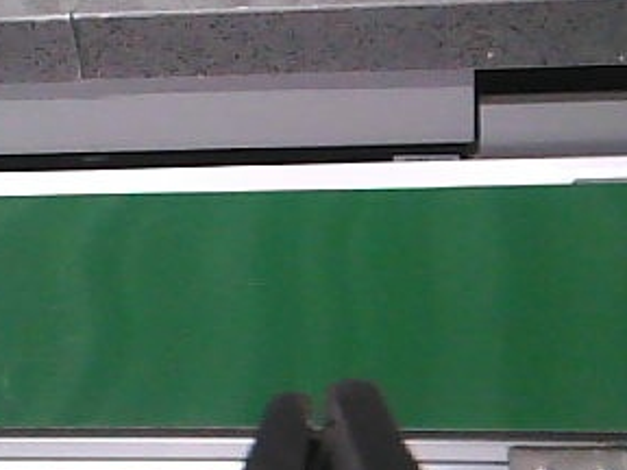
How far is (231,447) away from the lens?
308 millimetres

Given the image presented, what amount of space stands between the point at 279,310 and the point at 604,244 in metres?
0.119

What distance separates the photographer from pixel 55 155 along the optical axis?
2.144 ft

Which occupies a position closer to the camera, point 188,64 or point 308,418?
point 308,418

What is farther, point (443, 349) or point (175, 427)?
point (443, 349)

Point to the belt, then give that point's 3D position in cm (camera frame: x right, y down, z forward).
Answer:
[234,303], at (-2.7, 2.3, 36.7)

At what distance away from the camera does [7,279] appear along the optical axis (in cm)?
39.1

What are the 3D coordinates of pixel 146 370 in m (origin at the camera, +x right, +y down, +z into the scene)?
(-0.052, 0.042, 0.336)

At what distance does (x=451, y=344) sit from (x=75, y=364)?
0.119 metres

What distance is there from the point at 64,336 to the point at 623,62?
353mm

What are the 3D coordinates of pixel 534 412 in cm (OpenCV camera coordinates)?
(6.2, 5.0, 30.6)

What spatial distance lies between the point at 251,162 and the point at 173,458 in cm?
35.2

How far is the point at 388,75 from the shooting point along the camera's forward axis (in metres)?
0.604

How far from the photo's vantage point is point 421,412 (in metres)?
0.310

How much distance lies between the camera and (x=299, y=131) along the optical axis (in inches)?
24.88

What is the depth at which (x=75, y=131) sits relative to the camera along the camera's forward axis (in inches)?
25.29

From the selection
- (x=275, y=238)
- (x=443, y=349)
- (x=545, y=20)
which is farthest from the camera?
(x=545, y=20)

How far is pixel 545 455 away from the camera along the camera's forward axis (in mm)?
297
